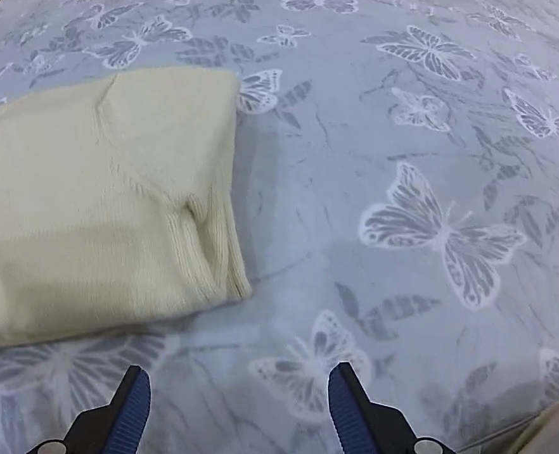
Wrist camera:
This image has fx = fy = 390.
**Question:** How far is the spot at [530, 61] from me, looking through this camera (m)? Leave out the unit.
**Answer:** 0.468

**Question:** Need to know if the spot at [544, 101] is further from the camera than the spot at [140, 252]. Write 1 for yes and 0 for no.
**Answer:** 1

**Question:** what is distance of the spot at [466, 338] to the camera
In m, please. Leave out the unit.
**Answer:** 0.238

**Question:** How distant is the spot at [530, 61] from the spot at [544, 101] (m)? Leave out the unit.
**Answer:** 0.116

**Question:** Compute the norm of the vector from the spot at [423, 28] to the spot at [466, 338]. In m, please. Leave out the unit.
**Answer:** 0.464

